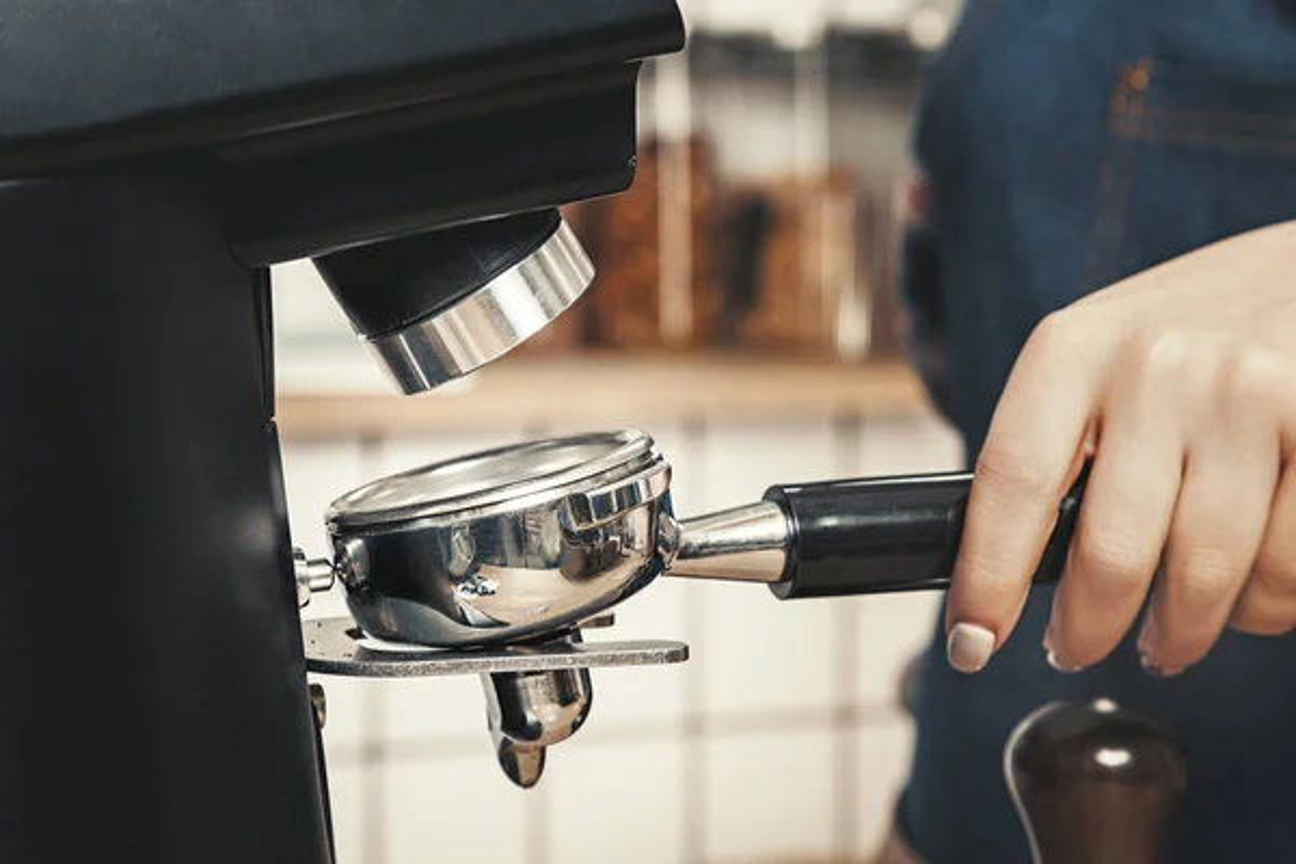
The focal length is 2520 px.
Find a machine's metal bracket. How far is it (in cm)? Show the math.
Location: (433, 662)
Edges: (307, 653), (687, 657)
Size in the image = sqrt((687 - 307)^2 + (657 - 653)^2) = 380 px
True size: about 7.9 cm
Distance = focal length * true size / size in the image = 2520 * 7.9 / 380 = 52.4 cm
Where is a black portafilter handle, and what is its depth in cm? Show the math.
Location: (891, 534)
Edges: (791, 543), (1072, 525)
Size in the image = sqrt((1072 - 791)^2 + (543 - 525)^2) = 282 px
True size: about 6.3 cm
Distance = focal length * true size / size in the image = 2520 * 6.3 / 282 = 56.3 cm
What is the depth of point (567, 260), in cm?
54.4
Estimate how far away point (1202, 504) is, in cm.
56.2
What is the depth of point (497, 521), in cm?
50.8
